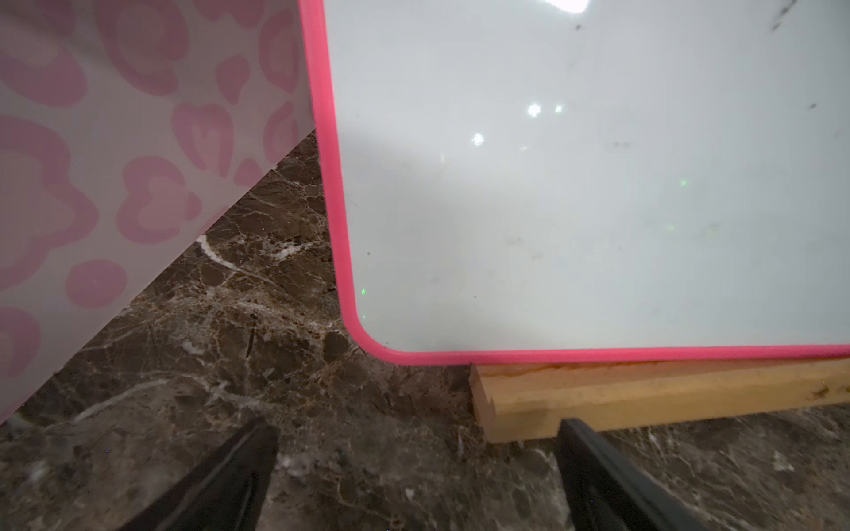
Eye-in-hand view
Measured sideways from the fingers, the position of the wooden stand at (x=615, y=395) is 7.1 cm to the right.
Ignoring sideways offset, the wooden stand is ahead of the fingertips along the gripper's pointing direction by 1.3 cm.
